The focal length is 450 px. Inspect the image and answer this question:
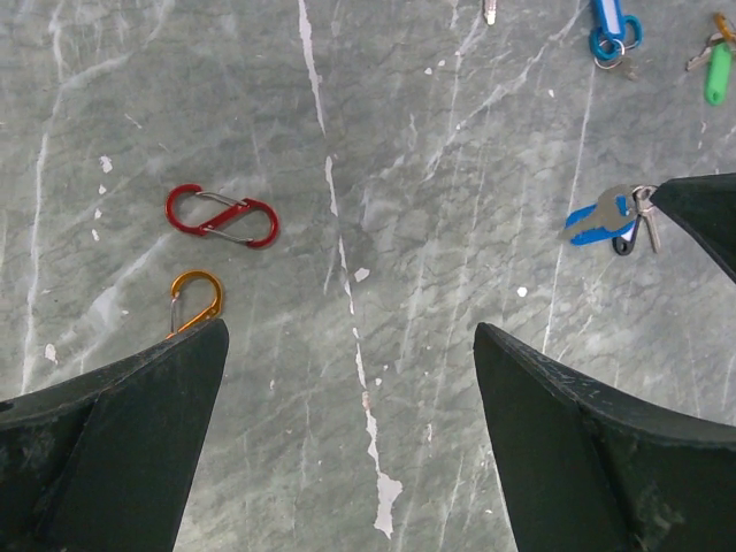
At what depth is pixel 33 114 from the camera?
0.593 ft

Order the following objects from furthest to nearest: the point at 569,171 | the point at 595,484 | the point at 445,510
the point at 569,171 > the point at 445,510 > the point at 595,484

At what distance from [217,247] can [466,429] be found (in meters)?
0.18

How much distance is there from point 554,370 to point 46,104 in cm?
21.3

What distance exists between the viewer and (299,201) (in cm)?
22.7

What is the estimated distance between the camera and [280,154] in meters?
0.22

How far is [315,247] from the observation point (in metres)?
0.23

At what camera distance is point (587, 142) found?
0.31 m

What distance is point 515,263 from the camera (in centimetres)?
28.5

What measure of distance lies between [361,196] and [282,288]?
0.07 metres

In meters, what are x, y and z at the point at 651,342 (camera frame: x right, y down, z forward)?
(0.218, 0.048, 0.342)

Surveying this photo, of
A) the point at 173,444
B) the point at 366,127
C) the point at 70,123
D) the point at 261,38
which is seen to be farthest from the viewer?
the point at 366,127

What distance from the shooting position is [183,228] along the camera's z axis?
0.653ft

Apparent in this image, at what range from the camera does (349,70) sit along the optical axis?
0.770ft

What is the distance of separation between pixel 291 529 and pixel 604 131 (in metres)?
0.32

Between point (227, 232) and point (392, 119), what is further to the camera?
point (392, 119)

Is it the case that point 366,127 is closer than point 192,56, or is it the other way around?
point 192,56

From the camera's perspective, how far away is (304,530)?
0.23 meters

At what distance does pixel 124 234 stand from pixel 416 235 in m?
0.15

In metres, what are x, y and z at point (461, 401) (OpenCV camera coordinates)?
(0.057, 0.074, 0.272)

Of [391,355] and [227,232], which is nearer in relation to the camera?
[227,232]

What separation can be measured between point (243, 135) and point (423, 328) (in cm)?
14.1

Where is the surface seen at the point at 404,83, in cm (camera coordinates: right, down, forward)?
(2.1, -10.8, 24.8)
